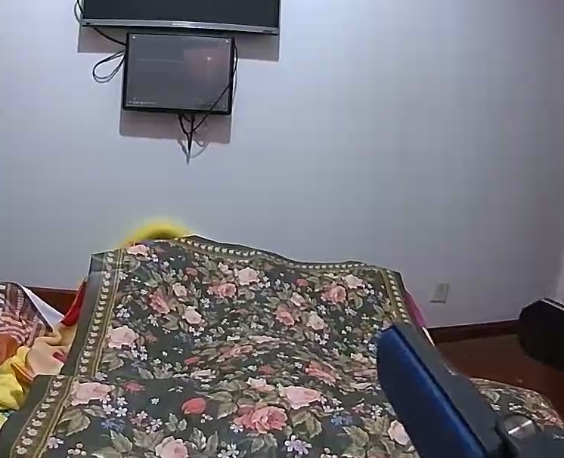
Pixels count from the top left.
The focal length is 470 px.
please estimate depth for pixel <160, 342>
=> approximately 792 mm
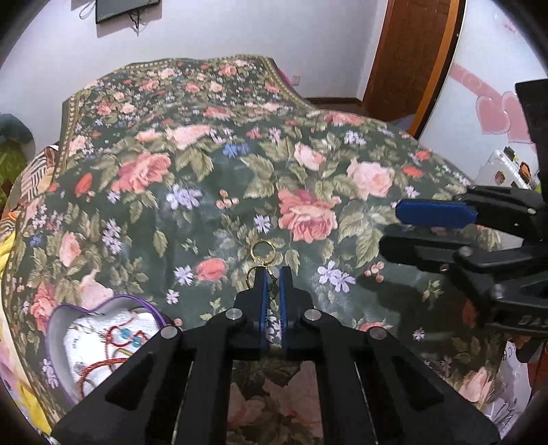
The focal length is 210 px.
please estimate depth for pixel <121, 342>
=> approximately 84 mm
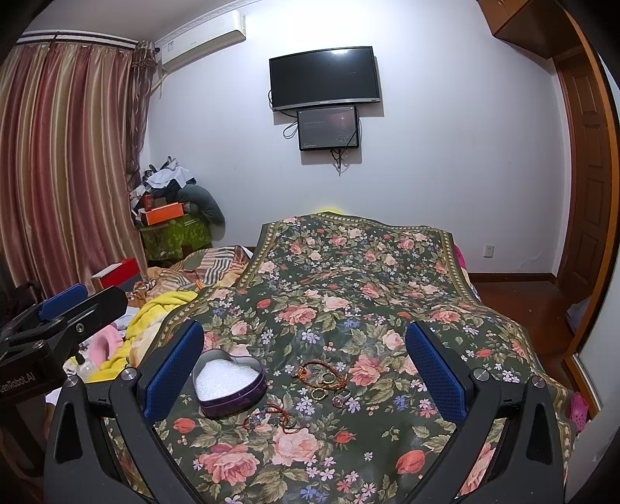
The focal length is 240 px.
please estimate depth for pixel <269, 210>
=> approximately 1781 mm
